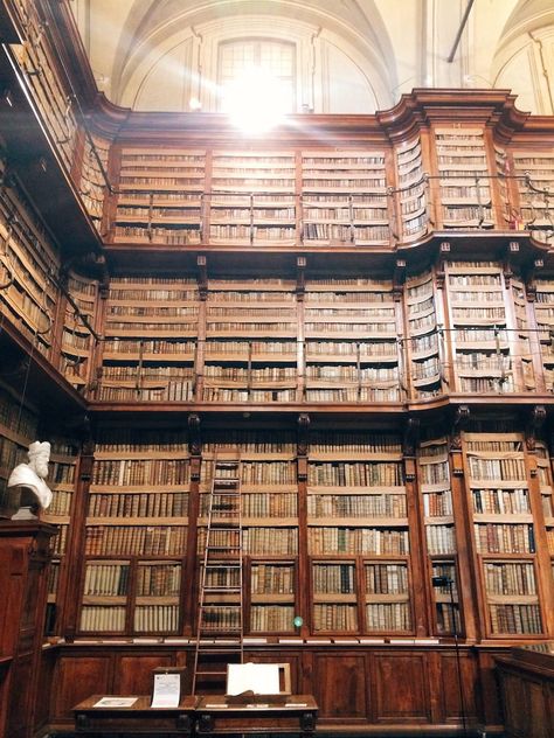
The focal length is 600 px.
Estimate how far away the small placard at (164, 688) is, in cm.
353.1
